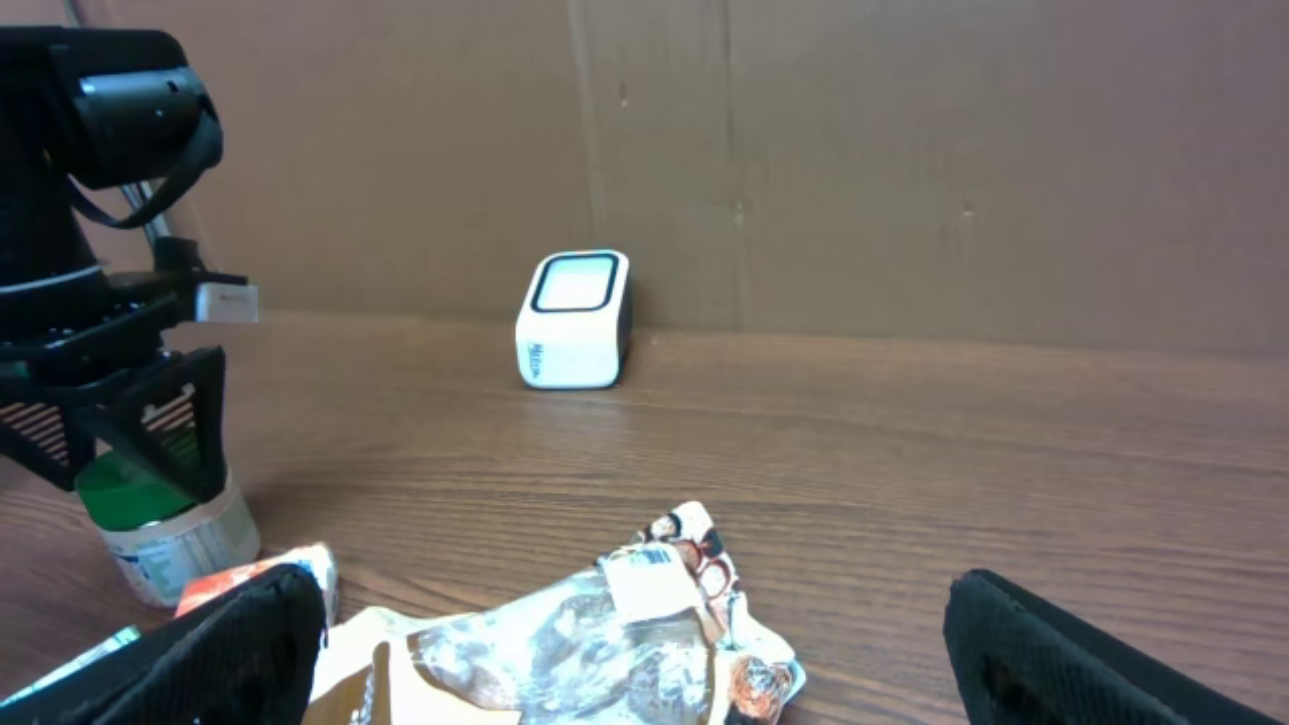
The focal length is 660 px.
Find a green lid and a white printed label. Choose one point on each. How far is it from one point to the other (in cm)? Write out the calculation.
Green lid: pixel (127, 496), depth ≈ 33.2 cm
White printed label: pixel (651, 583), depth ≈ 30.9 cm
Offset across the image ≈ 27.1 cm
Depth offset = 33.2 - 30.9 = 2.3 cm
Straight-line distance = sqrt(offset across the image^2 + depth offset^2) = sqrt(27.1^2 + 2.3^2) = 27.2 cm
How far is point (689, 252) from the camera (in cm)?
63.9
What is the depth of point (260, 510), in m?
0.450
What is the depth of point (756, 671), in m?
0.262
